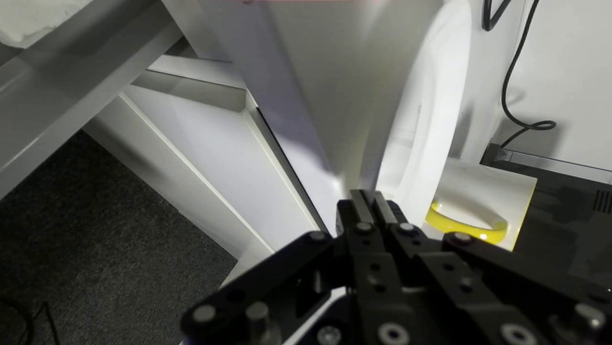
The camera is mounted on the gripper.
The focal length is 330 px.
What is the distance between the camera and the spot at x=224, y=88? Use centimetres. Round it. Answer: Maybe 23 cm.
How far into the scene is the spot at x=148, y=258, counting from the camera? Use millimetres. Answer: It's 1175 mm away.
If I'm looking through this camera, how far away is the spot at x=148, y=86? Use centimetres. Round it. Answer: The depth is 27 cm.
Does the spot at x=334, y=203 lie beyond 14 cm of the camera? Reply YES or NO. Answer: YES.
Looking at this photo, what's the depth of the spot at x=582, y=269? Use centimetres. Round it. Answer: It's 52 cm away.
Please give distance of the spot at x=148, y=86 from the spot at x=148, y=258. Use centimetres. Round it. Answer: Estimated: 107 cm.
